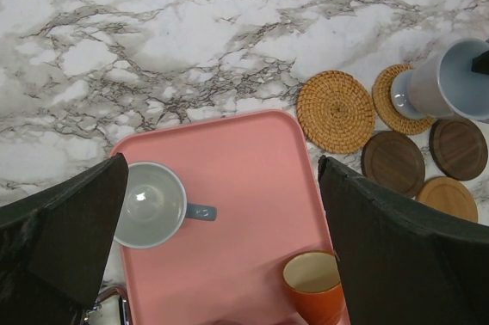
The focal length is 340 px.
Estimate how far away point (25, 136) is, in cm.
34.4
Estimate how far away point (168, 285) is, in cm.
34.0
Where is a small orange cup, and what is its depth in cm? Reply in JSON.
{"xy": [316, 286], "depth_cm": 32.4}
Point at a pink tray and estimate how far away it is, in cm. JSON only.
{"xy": [234, 197], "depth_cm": 37.4}
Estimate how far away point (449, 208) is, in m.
0.427
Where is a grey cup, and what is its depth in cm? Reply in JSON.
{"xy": [150, 205], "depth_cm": 30.6}
